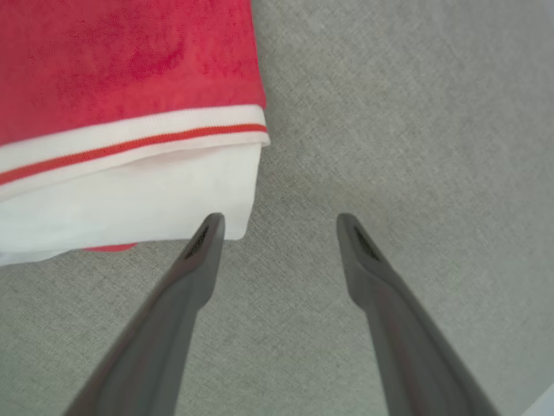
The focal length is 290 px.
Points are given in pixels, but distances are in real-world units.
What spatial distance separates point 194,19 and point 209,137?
0.175 feet

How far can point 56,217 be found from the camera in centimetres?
10.3

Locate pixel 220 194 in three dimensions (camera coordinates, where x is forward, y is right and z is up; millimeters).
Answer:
(113, -23, 6)

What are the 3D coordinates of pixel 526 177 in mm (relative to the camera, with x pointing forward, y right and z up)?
(199, 181, 22)

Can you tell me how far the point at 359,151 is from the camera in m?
0.161

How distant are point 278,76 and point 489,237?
0.186m

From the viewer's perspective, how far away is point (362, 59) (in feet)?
0.493

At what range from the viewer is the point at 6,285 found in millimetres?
146

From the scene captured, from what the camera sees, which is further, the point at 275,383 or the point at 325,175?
the point at 275,383

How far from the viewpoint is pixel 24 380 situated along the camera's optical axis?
0.168m

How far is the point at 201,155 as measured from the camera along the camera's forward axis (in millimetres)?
110

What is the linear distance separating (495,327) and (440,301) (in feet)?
0.243

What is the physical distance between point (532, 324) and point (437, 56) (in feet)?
0.813

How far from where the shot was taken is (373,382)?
0.215 meters

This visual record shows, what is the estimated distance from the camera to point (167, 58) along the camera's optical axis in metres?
0.116

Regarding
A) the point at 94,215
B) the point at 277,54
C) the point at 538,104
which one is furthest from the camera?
the point at 538,104

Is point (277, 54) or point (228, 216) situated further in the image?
point (277, 54)

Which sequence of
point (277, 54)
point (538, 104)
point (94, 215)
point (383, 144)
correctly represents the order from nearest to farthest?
point (94, 215) < point (277, 54) < point (383, 144) < point (538, 104)

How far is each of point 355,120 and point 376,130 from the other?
1.5 centimetres

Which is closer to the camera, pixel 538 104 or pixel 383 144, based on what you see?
pixel 383 144

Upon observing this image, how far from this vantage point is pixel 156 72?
11.5 centimetres

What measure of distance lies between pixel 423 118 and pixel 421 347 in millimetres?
146

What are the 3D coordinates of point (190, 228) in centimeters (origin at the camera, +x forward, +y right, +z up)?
(11.5, -3.5, -0.8)
